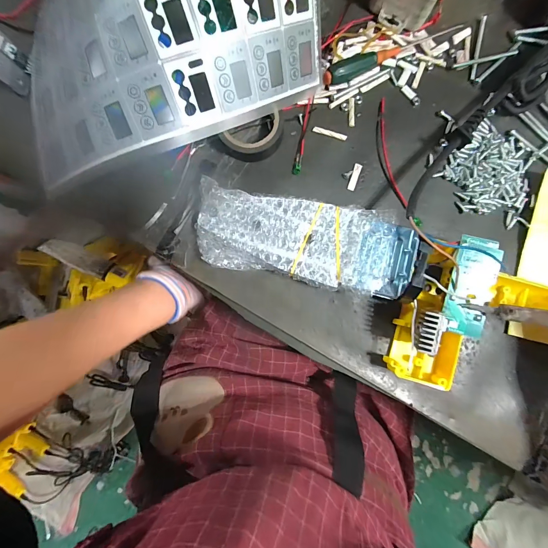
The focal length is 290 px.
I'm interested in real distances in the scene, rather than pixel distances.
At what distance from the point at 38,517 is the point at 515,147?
151.3 cm

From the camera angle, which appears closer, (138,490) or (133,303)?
(133,303)

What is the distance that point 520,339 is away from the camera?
26.3 centimetres

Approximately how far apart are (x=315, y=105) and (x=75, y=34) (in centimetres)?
18.9

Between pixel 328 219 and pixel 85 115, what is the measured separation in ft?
0.65

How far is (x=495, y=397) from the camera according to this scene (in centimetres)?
26.4

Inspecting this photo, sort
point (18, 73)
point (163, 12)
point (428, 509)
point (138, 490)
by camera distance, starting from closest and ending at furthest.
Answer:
point (163, 12) < point (18, 73) < point (138, 490) < point (428, 509)

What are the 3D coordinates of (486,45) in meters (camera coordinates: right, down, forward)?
(0.203, -0.219, 0.281)

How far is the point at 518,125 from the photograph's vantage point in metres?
0.28

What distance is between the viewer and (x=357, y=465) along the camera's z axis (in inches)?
11.16

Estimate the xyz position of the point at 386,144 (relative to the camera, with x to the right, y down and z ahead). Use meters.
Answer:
(0.104, -0.120, 0.273)

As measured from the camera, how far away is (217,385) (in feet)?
1.15

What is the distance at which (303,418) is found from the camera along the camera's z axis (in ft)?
1.02

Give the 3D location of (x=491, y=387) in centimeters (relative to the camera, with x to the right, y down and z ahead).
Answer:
(19.7, 10.2, 26.5)

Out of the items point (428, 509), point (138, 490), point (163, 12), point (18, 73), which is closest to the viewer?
point (163, 12)

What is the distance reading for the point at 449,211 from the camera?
0.891ft

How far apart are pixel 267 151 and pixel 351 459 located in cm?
30.6

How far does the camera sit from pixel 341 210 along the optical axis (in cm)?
24.4

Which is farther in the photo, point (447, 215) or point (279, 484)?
point (447, 215)

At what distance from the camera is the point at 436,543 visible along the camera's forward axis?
1004mm

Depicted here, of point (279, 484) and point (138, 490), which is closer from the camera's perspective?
point (279, 484)

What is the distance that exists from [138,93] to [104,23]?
0.05 m

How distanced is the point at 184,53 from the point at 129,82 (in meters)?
0.04
